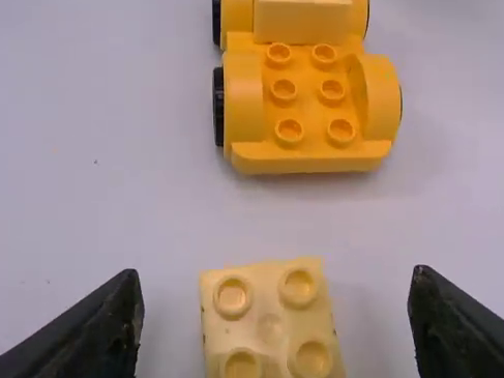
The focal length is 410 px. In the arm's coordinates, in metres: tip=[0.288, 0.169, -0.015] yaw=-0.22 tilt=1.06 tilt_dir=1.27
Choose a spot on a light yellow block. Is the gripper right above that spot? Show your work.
Light yellow block: pixel (267, 317)
Where the gripper would land: (275, 294)
Gap right in the picture ≈ -0.002 m
Gap up in the picture ≈ -0.006 m
Picture right, in the arm's axes = (cos(yaw), sin(yaw)) = (cos(-0.22), sin(-0.22)) = (0.976, -0.218)
Picture up, in the arm's axes = (-sin(yaw), cos(yaw)) = (0.218, 0.976)
Move = gap right × picture right + gap up × picture up = -0.002 × (0.976, -0.218) + (-0.006) × (0.218, 0.976) = (-0.003, -0.005) m
New position = tip + move = (0.288, 0.169) + (-0.003, -0.005) = (0.285, 0.164) m
Length of the move = √((-0.003)² + (-0.005)²) = 0.006 m
Lined up (within 0.02 m)? 0.006 < 0.02, so yes
